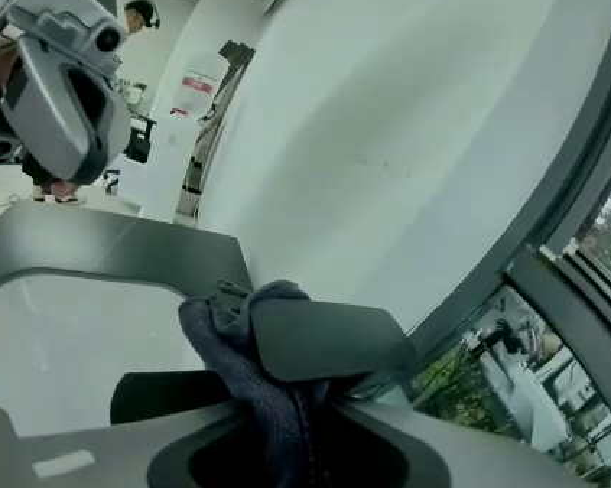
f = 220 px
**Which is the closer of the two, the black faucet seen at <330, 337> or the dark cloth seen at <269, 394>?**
The dark cloth

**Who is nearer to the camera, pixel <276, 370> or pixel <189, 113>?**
Pixel <276, 370>

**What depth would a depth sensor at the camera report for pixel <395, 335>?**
About 0.120 m

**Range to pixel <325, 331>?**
About 0.105 m

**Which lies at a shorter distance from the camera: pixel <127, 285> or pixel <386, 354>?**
Pixel <386, 354>

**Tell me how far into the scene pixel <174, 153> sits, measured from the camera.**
About 1.340 m

